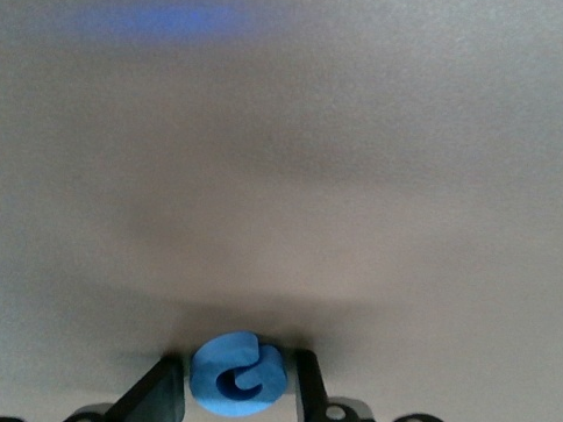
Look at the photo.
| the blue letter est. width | 1.2 in |
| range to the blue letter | 5.7 in |
